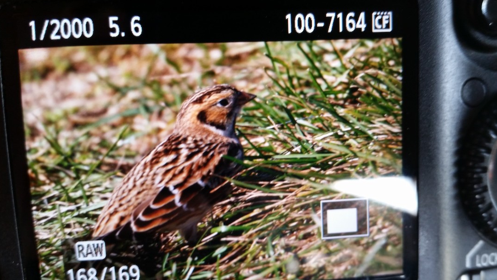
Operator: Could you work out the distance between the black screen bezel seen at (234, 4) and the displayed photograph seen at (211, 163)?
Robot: approximately 0.026 m
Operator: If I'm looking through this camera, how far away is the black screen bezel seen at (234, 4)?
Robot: approximately 0.120 m
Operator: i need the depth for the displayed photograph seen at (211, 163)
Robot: approximately 0.124 m
